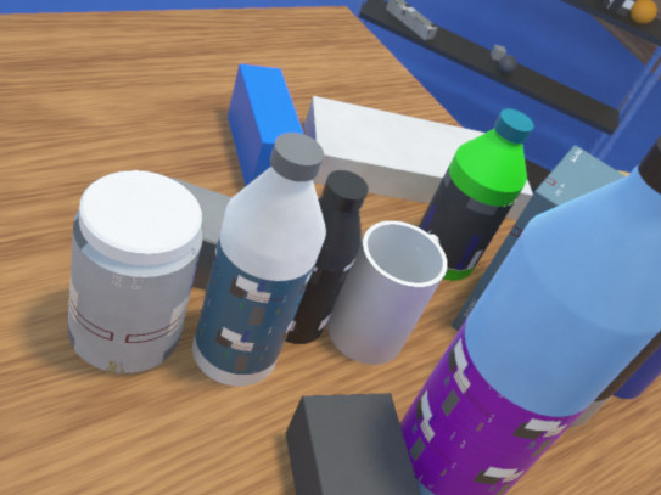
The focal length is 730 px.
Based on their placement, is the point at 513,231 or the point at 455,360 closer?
the point at 455,360

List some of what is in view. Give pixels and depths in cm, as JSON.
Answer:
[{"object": "block", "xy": [259, 117], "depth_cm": 67.9}, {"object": "bottle", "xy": [550, 333], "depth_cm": 36.8}, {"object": "box", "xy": [352, 468], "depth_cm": 46.9}]

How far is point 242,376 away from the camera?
54.1 cm

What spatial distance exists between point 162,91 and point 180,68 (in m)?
0.05

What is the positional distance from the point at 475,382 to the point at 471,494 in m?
0.10

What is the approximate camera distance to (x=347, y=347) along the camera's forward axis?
1.941ft

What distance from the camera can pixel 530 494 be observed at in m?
0.55

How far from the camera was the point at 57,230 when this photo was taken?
60.6 centimetres

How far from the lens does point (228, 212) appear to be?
0.47 meters

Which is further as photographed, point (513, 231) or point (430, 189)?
point (430, 189)

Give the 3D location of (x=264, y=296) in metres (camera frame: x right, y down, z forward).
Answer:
(-0.042, 0.032, 0.478)

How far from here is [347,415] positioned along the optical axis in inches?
19.55

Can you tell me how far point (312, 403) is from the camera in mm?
496

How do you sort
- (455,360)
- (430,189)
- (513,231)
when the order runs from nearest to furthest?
(455,360) < (513,231) < (430,189)

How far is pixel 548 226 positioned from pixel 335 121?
41.7cm

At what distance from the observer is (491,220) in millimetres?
642

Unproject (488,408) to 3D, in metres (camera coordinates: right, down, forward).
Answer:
(0.091, 0.093, 0.418)

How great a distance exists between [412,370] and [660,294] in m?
0.28
